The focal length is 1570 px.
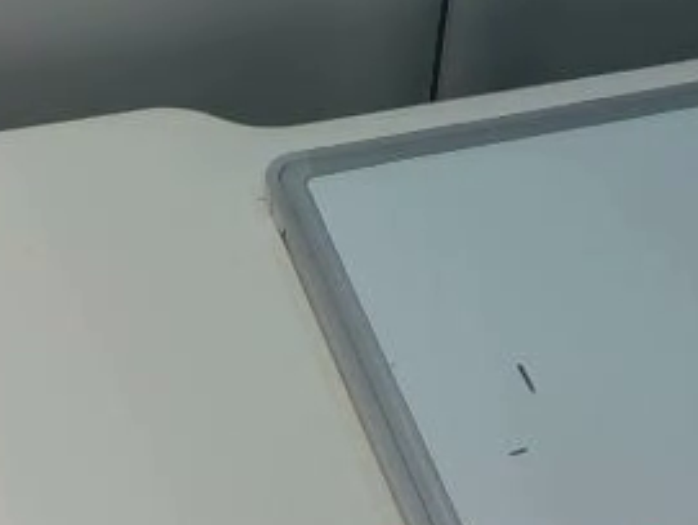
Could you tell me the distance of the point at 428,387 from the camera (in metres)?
0.629

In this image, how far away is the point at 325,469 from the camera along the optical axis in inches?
23.72

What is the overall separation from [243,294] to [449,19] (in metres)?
0.232

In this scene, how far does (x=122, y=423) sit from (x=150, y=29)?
24.8 centimetres

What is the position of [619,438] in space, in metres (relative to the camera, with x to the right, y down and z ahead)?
(0.103, 0.068, 0.613)

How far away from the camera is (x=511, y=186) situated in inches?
28.30

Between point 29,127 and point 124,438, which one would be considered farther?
point 29,127

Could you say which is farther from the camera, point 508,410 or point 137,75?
point 137,75

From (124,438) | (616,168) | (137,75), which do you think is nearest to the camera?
(124,438)

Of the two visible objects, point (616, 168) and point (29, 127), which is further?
point (29, 127)

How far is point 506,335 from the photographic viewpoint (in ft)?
2.136

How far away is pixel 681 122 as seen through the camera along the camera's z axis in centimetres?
75.5

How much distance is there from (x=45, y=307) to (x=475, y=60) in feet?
0.985

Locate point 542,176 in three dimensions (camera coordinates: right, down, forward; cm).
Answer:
(8.6, -3.8, 72.4)

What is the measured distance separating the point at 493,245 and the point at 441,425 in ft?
0.347

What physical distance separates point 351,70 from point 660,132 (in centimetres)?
17.1

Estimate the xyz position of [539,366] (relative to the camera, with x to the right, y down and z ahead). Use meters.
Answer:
(0.076, 0.042, 0.639)

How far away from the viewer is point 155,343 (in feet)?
2.123

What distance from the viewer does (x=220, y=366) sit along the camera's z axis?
63.9 centimetres

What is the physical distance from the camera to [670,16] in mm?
864

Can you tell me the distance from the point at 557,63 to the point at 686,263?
0.213m

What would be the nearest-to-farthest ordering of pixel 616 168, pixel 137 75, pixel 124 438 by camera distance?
1. pixel 124 438
2. pixel 616 168
3. pixel 137 75

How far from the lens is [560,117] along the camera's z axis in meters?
0.752
